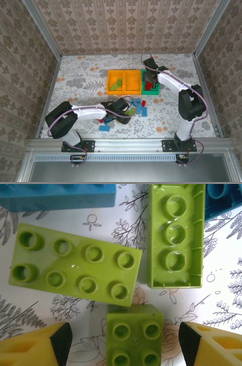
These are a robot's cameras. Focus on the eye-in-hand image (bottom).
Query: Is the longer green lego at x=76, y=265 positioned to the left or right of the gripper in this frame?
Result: left
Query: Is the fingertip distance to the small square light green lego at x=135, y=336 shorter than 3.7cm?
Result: yep
